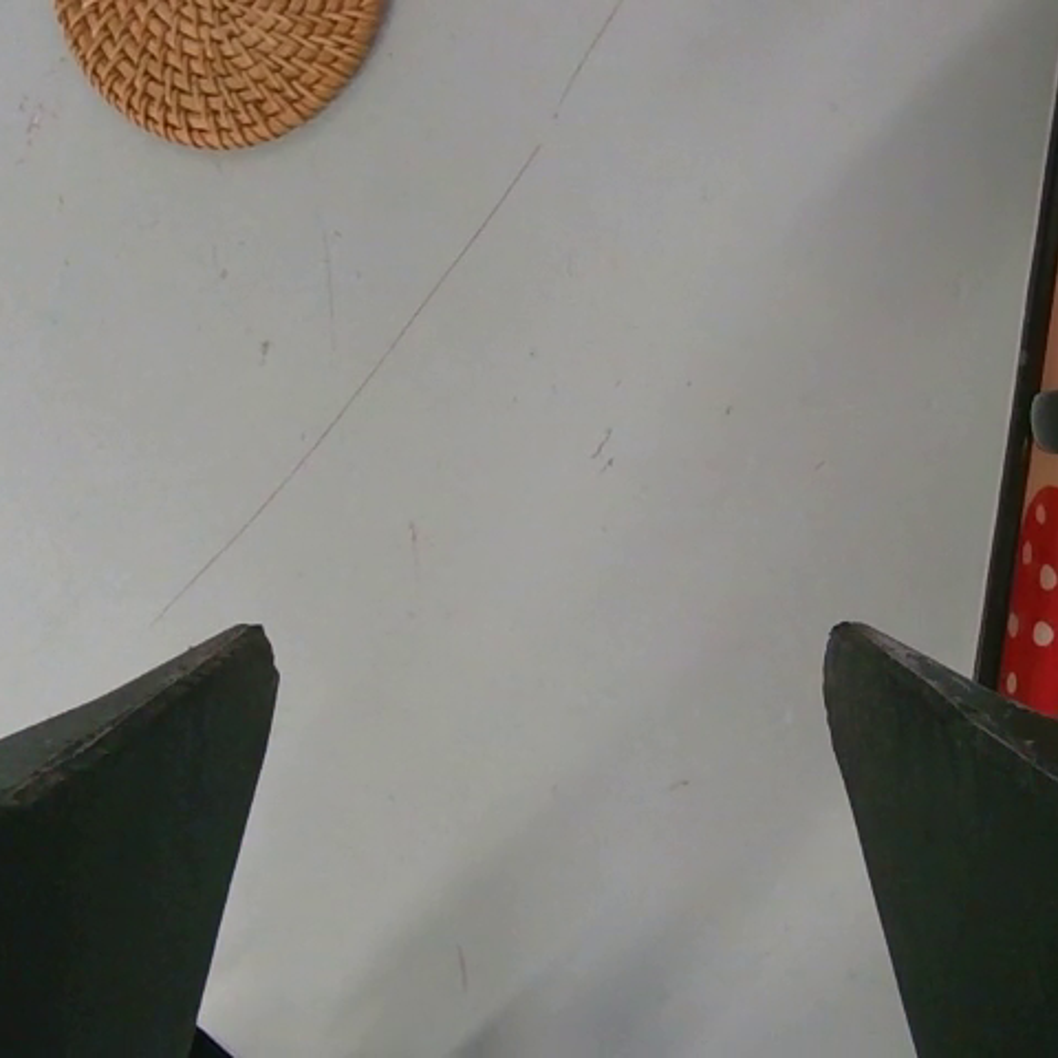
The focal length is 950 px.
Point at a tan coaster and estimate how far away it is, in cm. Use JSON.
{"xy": [221, 71], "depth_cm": 27.5}
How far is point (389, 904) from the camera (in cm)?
30.3
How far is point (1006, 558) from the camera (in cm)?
26.1
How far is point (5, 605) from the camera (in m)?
0.304
